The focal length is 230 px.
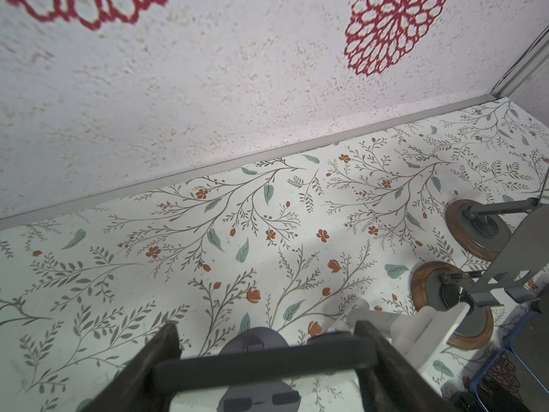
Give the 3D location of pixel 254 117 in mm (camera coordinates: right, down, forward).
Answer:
(-31, -124, 346)

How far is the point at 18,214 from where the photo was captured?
0.956 feet

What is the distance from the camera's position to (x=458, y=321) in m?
0.153

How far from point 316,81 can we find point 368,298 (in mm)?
291

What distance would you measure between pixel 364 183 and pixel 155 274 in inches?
12.38

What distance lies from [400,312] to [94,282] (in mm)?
345

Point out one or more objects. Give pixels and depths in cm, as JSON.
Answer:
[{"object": "phone", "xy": [262, 368], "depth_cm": 6.5}]

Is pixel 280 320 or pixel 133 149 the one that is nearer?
pixel 280 320

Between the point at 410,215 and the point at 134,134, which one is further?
the point at 410,215

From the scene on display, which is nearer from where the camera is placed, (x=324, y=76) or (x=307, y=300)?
(x=307, y=300)

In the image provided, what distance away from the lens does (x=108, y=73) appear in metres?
0.224

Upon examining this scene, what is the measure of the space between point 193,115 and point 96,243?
18.7 cm

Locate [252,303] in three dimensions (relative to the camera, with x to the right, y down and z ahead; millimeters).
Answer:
(-25, 102, 257)

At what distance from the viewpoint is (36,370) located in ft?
0.670

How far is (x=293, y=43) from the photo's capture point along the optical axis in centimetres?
28.6

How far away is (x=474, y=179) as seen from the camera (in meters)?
0.402

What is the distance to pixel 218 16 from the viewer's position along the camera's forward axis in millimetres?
230

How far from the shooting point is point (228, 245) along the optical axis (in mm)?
287
